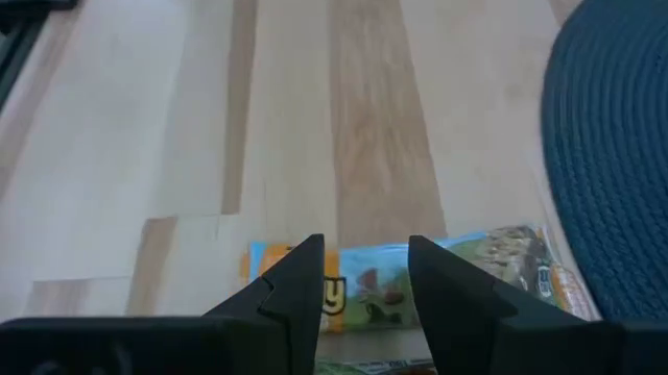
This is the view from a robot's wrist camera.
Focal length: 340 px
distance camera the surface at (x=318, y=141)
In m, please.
Roughly 0.169 m from the viewpoint.
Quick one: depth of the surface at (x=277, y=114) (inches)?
It's roughly 7.1 in from the lens.
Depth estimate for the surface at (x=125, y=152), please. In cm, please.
Maybe 17.4 cm.
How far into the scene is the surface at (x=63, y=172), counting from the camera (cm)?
That's 17.0 cm.
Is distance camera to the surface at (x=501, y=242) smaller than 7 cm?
No.
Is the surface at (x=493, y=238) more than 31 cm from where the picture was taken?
No.
